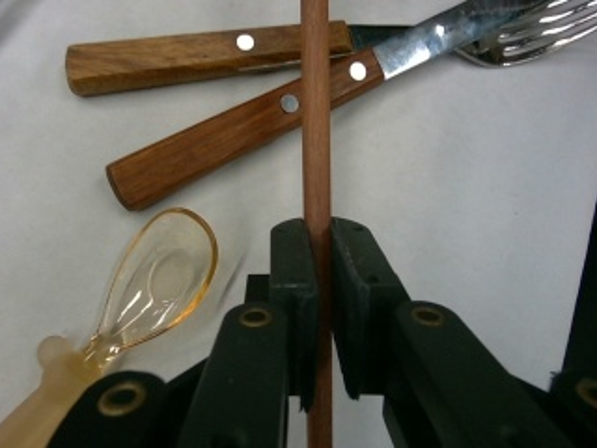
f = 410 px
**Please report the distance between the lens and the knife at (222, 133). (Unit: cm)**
12.9 cm

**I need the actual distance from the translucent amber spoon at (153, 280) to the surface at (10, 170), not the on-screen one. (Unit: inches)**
2.4 in

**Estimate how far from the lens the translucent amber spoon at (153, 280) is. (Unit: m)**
0.125 m

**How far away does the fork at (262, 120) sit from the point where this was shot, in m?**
0.132 m

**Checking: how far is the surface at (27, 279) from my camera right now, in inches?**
4.8 in

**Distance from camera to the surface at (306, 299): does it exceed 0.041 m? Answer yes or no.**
yes

